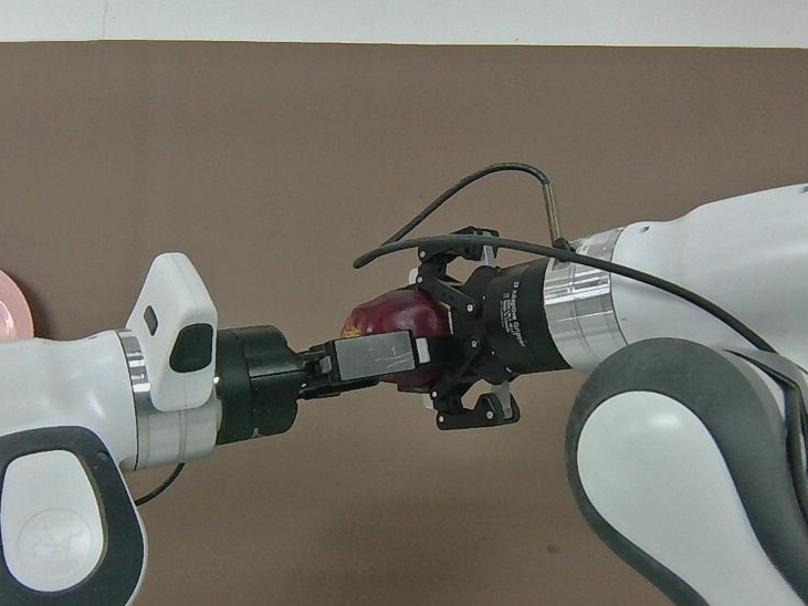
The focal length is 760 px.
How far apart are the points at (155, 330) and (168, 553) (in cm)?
49.0
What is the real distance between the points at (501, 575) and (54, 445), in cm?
57.0
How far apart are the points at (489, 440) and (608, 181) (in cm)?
34.1
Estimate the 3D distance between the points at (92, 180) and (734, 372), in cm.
80.4
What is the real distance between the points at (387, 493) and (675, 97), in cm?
59.0
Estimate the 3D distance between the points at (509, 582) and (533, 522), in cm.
7.1
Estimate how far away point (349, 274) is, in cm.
90.1
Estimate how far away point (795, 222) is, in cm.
36.2
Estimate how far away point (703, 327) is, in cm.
39.6
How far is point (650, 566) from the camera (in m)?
0.325
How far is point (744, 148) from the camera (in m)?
0.920
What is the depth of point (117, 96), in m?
0.923
